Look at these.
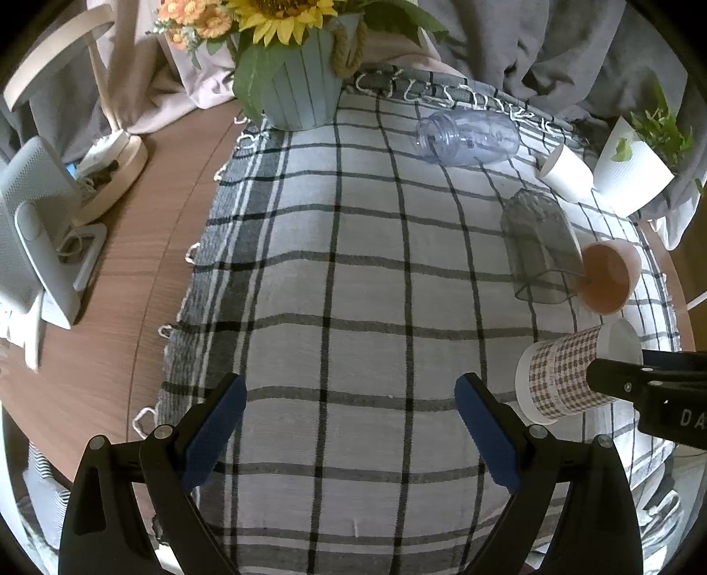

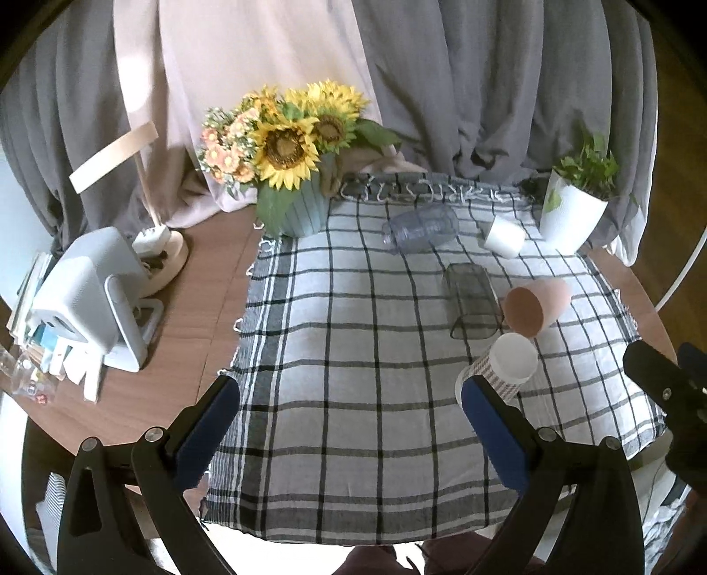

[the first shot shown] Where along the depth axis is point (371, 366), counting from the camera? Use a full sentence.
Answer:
From the lens, point (371, 366) is about 19 cm away.
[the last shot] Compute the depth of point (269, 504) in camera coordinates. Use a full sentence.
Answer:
Along the camera's viewing axis, point (269, 504) is 22 cm out.
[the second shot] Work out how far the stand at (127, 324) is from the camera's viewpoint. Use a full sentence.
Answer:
In camera coordinates, the stand at (127, 324) has a depth of 28 cm.
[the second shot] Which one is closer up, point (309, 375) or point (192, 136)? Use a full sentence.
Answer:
Of the two, point (309, 375) and point (192, 136), the one nearest the camera is point (309, 375).
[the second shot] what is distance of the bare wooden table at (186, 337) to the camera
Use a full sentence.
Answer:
The bare wooden table at (186, 337) appears at a camera distance of 36 cm.
